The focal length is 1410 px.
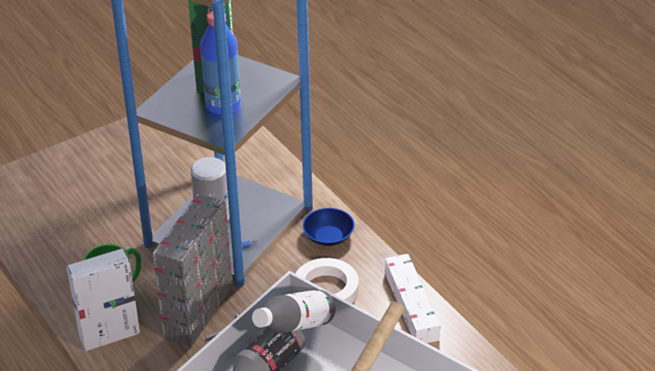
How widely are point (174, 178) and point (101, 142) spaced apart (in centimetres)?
19.7

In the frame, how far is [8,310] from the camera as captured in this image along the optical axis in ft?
11.508

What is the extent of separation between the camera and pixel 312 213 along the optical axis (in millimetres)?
2635

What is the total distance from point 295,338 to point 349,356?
4.16 inches

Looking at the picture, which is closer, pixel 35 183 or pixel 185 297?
pixel 185 297

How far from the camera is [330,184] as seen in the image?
3860mm

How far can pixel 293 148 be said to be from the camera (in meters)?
3.984

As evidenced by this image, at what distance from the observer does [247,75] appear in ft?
8.200

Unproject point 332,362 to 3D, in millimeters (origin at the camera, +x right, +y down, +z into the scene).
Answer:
(8, 300, 2382)

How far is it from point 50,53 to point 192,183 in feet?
6.311

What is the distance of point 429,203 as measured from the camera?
3.793m

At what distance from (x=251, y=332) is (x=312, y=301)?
0.153 meters

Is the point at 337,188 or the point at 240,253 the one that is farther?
the point at 337,188

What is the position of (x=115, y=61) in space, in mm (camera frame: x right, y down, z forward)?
(-650, -380, 4321)

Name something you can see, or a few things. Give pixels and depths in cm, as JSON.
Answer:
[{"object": "box", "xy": [412, 298], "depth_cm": 244.6}]

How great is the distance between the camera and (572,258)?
142.54 inches

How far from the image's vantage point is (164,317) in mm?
2397
